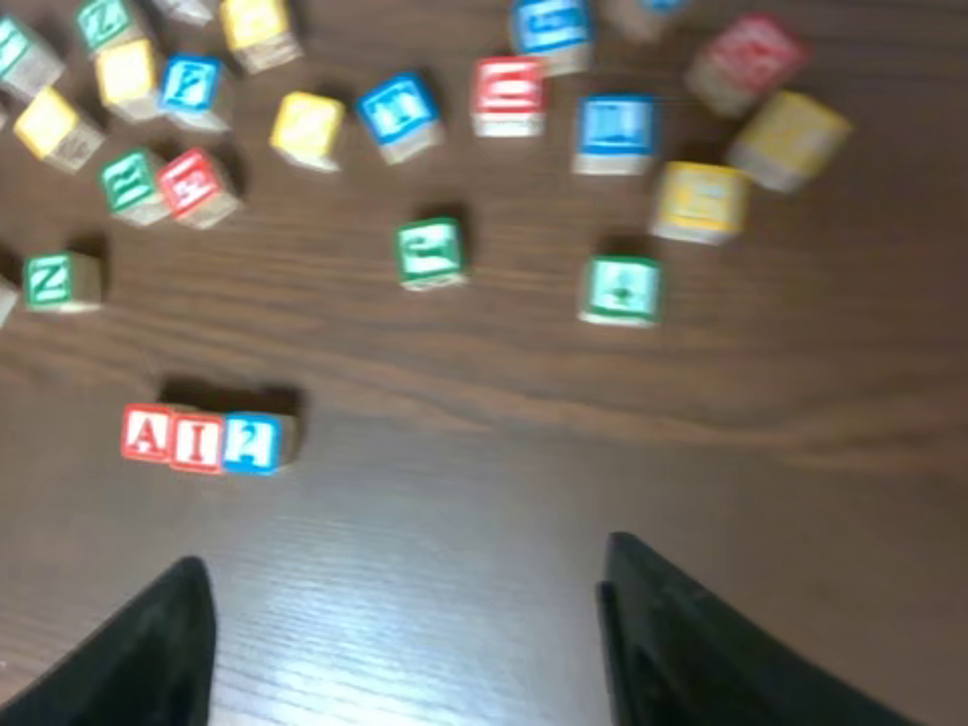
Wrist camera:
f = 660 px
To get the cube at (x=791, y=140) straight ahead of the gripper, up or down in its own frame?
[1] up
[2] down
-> [1]
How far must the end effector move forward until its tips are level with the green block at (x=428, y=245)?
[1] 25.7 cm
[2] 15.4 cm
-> [1]
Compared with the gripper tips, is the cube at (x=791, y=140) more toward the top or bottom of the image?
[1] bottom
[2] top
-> [2]
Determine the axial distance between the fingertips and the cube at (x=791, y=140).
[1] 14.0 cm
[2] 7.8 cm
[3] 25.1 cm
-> [3]
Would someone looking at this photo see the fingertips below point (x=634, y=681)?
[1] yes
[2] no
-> [2]
